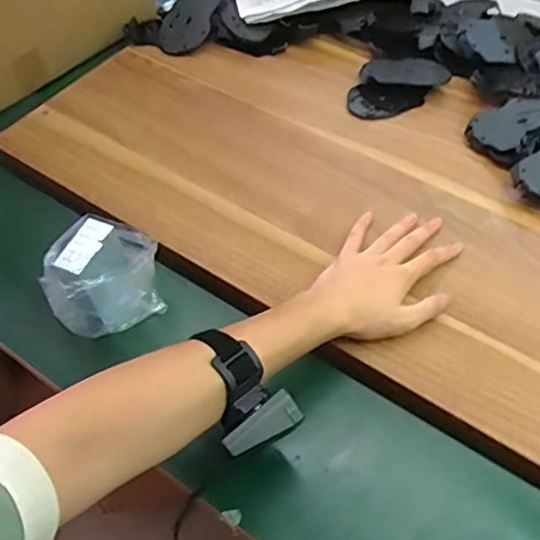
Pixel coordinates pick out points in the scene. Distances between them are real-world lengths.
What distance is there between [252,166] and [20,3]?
0.394m

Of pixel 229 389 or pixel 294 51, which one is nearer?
pixel 229 389

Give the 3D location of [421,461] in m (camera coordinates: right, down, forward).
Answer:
(0.133, 0.169, 0.515)

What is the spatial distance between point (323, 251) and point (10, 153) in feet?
1.361

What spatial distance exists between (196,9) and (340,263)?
48.9cm

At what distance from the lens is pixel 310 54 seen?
844 millimetres

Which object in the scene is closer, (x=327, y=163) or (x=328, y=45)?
(x=327, y=163)

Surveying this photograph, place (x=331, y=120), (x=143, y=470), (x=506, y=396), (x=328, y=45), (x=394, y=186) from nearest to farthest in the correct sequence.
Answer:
1. (x=143, y=470)
2. (x=506, y=396)
3. (x=394, y=186)
4. (x=331, y=120)
5. (x=328, y=45)

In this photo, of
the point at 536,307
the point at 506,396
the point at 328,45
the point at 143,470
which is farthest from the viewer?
the point at 328,45

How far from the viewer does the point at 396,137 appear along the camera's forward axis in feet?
2.439

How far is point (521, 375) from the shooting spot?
536 mm

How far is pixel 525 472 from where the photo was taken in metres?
0.496

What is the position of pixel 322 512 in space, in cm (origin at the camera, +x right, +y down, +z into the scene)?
(4.5, 20.7, 50.1)

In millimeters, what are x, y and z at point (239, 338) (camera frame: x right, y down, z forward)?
(-25, 56, 487)

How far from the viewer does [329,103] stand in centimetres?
78.1

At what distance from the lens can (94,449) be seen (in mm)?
382

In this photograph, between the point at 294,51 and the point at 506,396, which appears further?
the point at 294,51

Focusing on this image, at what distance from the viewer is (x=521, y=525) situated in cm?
47.8

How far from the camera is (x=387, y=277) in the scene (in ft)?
1.884

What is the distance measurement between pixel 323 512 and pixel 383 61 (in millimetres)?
593

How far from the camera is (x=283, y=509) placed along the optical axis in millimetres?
504

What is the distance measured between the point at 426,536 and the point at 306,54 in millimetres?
645

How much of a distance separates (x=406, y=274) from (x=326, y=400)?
0.146m
